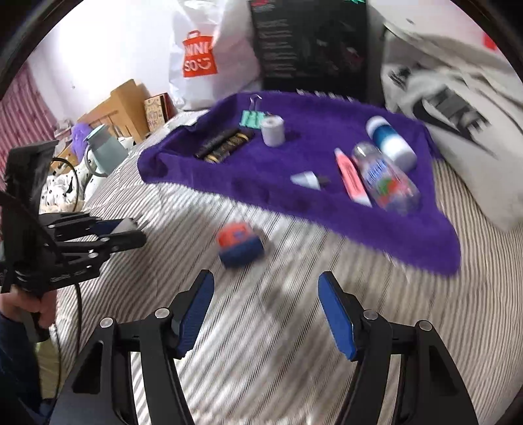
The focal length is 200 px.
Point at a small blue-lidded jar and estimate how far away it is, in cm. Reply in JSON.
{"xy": [240, 245], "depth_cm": 15.5}
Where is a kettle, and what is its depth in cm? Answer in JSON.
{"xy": [105, 150], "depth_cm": 47.9}
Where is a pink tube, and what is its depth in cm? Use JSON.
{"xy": [351, 180], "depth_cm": 18.0}
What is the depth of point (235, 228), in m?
0.167
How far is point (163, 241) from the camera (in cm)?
19.5
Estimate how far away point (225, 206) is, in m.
0.206
